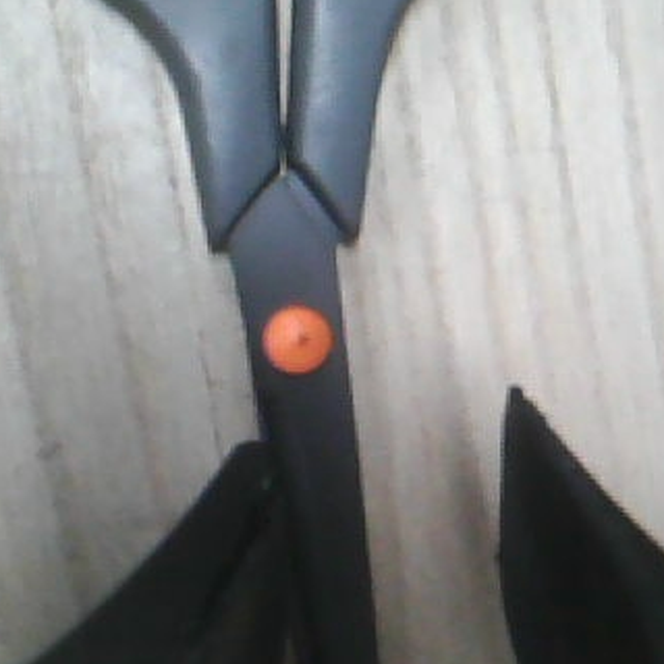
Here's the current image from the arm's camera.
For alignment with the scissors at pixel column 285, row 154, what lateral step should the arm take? Left 1.8 centimetres
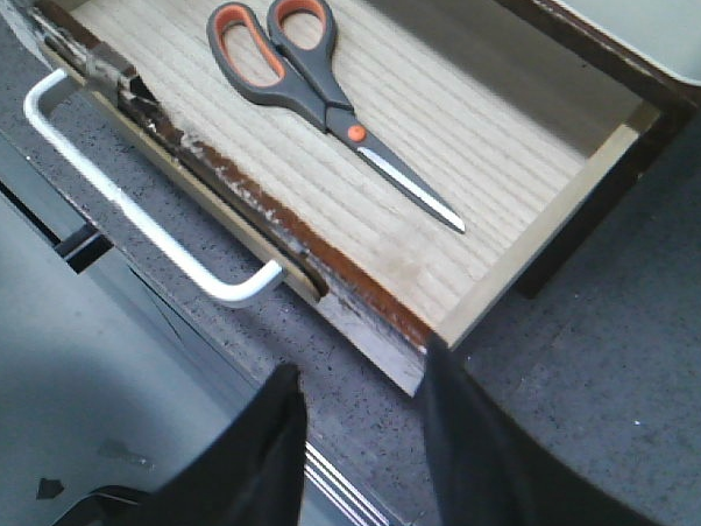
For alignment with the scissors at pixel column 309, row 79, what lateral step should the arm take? Left 3.2 centimetres
